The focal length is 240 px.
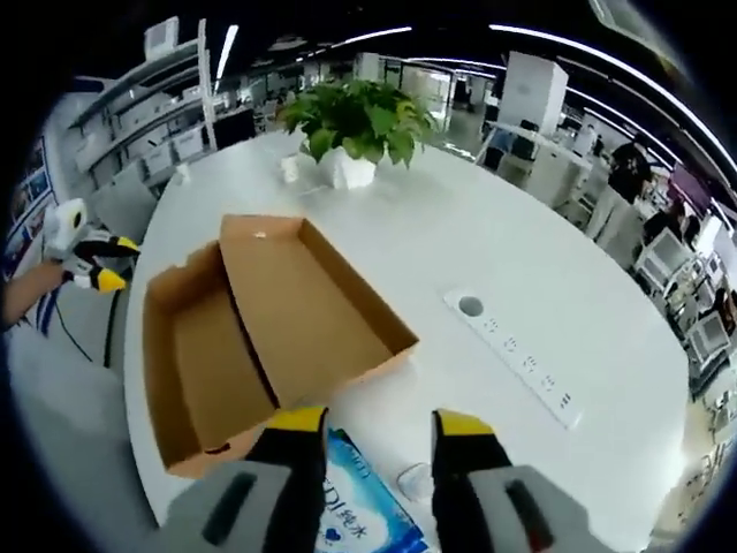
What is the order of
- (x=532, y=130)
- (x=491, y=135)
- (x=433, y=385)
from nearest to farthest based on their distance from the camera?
(x=433, y=385) → (x=491, y=135) → (x=532, y=130)

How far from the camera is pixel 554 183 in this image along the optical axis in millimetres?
2029

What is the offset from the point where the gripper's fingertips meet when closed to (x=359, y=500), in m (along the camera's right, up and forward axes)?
(-0.029, -0.132, 0.037)

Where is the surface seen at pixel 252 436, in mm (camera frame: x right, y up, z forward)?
(-108, -119, 163)

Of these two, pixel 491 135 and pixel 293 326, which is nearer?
pixel 293 326

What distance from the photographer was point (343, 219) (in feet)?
1.621

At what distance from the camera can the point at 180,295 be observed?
306 millimetres

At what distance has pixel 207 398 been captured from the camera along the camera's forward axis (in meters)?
0.241

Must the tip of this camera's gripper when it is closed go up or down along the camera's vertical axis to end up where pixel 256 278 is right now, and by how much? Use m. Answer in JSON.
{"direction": "up", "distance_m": 0.079}

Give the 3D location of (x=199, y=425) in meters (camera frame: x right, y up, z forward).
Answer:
(-0.230, -0.165, 0.215)

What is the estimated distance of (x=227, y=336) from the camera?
0.993 feet

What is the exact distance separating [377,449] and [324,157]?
61.5 centimetres

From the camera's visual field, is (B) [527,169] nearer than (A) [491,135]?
No

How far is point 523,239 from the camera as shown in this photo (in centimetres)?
48.9

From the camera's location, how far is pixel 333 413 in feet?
0.830

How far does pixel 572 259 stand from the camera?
1.510 feet

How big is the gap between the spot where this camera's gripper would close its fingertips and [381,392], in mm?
155

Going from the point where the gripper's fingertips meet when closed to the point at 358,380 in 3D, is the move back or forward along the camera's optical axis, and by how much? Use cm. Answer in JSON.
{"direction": "forward", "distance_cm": 8.2}

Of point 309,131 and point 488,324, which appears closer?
point 488,324

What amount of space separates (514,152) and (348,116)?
4.246m

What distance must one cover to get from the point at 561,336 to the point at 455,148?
5.099 meters

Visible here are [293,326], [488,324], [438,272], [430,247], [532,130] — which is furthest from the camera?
[532,130]

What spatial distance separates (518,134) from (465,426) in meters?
3.373

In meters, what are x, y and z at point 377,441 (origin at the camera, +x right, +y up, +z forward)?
(-0.002, -0.159, 0.233)

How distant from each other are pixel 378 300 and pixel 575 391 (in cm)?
33.2

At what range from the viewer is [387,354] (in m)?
0.287

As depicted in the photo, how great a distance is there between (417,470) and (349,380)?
0.092 m
